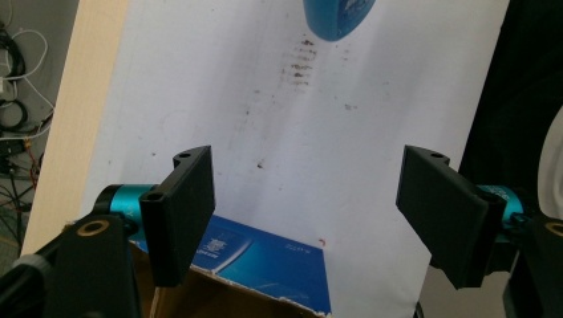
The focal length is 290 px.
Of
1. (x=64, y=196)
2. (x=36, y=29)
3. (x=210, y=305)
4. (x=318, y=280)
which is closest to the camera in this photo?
(x=318, y=280)

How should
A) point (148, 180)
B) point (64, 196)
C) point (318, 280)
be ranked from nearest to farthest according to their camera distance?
point (318, 280)
point (148, 180)
point (64, 196)

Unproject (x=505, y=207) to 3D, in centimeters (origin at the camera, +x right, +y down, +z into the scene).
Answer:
(5.6, 1.2, 7.1)

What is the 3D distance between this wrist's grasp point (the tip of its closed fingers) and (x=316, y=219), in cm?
29.5

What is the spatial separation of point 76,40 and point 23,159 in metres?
1.002

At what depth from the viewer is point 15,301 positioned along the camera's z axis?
5.8 cm

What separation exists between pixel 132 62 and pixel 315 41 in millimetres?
262

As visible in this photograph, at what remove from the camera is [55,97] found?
111.0cm

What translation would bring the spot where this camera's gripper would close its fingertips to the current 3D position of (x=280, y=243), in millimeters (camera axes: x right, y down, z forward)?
(-11, 102, 260)

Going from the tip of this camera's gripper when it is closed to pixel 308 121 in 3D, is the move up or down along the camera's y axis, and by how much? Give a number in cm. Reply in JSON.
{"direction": "up", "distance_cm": 5.9}

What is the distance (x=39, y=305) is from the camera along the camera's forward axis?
0.061 meters

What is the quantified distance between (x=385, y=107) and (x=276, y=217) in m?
0.210

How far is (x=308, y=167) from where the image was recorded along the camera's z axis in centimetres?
39.6

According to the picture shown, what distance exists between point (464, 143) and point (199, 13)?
0.401 meters

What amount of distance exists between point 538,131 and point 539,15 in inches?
5.90

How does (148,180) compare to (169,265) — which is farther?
(148,180)

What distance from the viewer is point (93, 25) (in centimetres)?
43.6

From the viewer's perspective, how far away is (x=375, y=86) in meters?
0.386

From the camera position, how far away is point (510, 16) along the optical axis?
374 mm

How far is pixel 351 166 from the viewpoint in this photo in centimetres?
39.1

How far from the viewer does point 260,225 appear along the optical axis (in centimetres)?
40.3

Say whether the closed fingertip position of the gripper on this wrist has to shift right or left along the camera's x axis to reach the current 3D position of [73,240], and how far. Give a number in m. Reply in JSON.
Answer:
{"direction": "left", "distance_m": 0.055}

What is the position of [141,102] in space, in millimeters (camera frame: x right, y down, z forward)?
(-202, -81, 413)

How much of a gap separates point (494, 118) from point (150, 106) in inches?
18.51

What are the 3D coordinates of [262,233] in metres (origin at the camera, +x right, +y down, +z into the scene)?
(-0.026, 0.100, 0.387)

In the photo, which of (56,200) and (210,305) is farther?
(56,200)

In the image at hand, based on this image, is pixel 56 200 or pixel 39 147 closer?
pixel 56 200
